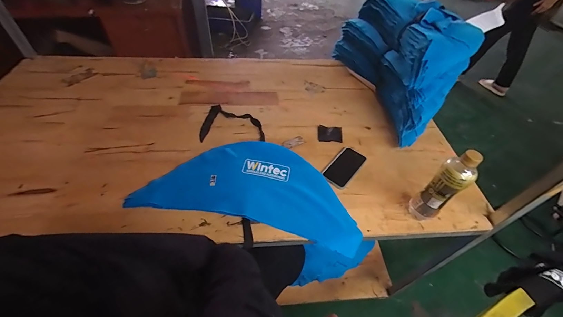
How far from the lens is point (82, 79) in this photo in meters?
0.924

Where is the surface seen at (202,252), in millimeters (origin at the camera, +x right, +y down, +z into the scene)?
(-96, 115, 312)

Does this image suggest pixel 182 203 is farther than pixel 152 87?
No

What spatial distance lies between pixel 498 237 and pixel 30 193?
197.9cm

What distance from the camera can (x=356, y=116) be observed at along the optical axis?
0.888 metres

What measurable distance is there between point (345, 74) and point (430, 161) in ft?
1.605

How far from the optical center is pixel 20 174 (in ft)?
2.115

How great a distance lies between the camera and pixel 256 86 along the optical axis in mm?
952

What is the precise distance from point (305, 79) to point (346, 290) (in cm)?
92.1

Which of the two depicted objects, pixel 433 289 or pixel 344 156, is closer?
pixel 344 156

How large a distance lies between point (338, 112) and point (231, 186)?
461mm

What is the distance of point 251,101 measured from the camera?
2.948ft

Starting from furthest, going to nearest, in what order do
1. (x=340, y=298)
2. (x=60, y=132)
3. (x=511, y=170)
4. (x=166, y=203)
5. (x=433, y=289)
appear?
(x=511, y=170)
(x=433, y=289)
(x=340, y=298)
(x=60, y=132)
(x=166, y=203)

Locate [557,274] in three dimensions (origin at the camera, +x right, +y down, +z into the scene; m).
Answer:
(0.756, 0.317, 0.701)

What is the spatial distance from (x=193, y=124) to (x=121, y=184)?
0.262 metres

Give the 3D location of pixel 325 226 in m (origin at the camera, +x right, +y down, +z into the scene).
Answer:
(0.106, 0.165, 0.621)

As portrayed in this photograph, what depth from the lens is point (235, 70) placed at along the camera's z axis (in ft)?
3.282

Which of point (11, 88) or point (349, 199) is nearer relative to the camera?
point (349, 199)

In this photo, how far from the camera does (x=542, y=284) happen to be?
0.701 meters

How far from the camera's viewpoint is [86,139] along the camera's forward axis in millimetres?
728

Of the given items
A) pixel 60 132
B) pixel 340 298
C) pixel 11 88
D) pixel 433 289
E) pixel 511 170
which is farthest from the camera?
pixel 511 170

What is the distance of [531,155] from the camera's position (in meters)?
1.808

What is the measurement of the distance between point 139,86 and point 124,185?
40.4 centimetres
